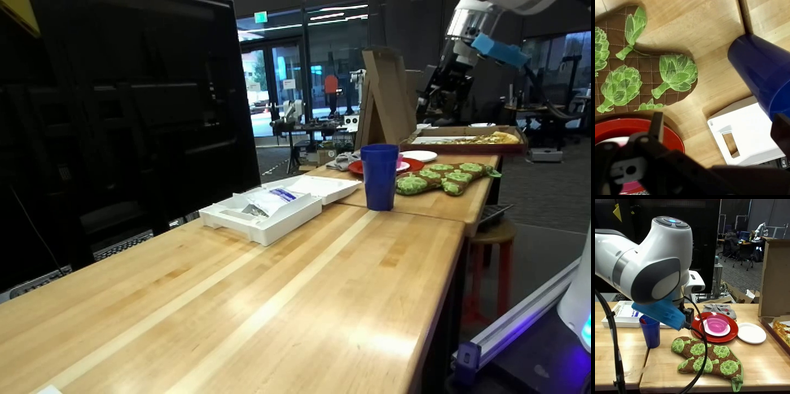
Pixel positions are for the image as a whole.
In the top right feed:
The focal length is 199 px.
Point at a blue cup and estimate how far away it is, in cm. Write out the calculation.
Pixel: (775, 73)
Endpoints: (763, 111), (789, 52)
Apparent size = √((789 − 763)² + (111 − 52)²) = 64 px
True size ≈ 8.4 cm
Depth = focal length × true size ÷ apparent size = 199 × 8.4 ÷ 64 = 26.1 cm
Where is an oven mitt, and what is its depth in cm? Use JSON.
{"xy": [616, 70], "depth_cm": 29.7}
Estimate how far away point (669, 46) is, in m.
0.324
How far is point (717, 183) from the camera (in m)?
0.073
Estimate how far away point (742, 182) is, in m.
0.084
